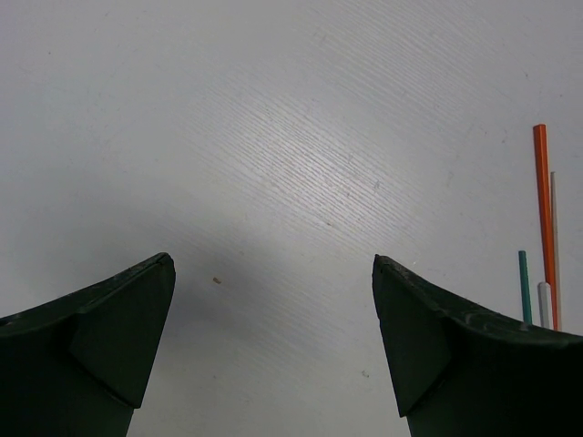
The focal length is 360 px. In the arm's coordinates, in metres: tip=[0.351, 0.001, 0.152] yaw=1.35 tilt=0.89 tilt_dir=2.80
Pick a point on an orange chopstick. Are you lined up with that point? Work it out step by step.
Orange chopstick: at (541, 157)
Going straight down, the gripper lands at: (253, 242)
Offset right in the picture ≈ 0.247 m
Offset up in the picture ≈ 0.074 m
Picture right, in the arm's axes = (cos(yaw), sin(yaw)) = (cos(1.35), sin(1.35)) = (0.219, 0.976)
Picture up, in the arm's axes = (-sin(yaw), cos(yaw)) = (-0.976, 0.219)
Move = offset right × picture right + offset up × picture up = 0.247 × (0.219, 0.976) + 0.074 × (-0.976, 0.219) = (-0.018, 0.257) m
New position = tip + move = (0.351, 0.001) + (-0.018, 0.257) = (0.333, 0.258) m
Distance to move = √((-0.018)² + 0.257²) = 0.258 m
Lined up (within 0.02 m)? 0.258 ≥ 0.02, so no
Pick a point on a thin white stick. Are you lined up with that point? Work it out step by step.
Thin white stick: at (553, 186)
Going straight down, the gripper lands at: (253, 242)
Offset right in the picture ≈ 0.263 m
Offset up in the picture ≈ 0.049 m
Picture right, in the arm's axes = (cos(yaw), sin(yaw)) = (cos(1.35), sin(1.35)) = (0.219, 0.976)
Picture up, in the arm's axes = (-sin(yaw), cos(yaw)) = (-0.976, 0.219)
Move = offset right × picture right + offset up × picture up = 0.263 × (0.219, 0.976) + 0.049 × (-0.976, 0.219) = (0.010, 0.267) m
New position = tip + move = (0.351, 0.001) + (0.010, 0.267) = (0.361, 0.268) m
Distance to move = √(0.010² + 0.267²) = 0.267 m
Lined up (within 0.02 m)? 0.267 ≥ 0.02, so no
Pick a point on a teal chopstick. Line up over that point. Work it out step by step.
Teal chopstick: at (526, 313)
Going straight down, the gripper lands at: (253, 242)
Offset right in the picture ≈ 0.243 m
Offset up in the picture ≈ -0.064 m
Picture right, in the arm's axes = (cos(yaw), sin(yaw)) = (cos(1.35), sin(1.35)) = (0.219, 0.976)
Picture up, in the arm's axes = (-sin(yaw), cos(yaw)) = (-0.976, 0.219)
Move = offset right × picture right + offset up × picture up = 0.243 × (0.219, 0.976) + (-0.064) × (-0.976, 0.219) = (0.116, 0.223) m
New position = tip + move = (0.351, 0.001) + (0.116, 0.223) = (0.467, 0.224) m
Distance to move = √(0.116² + 0.223²) = 0.251 m
Lined up to begin with (within 0.02 m)? 0.251 ≥ 0.02, so no
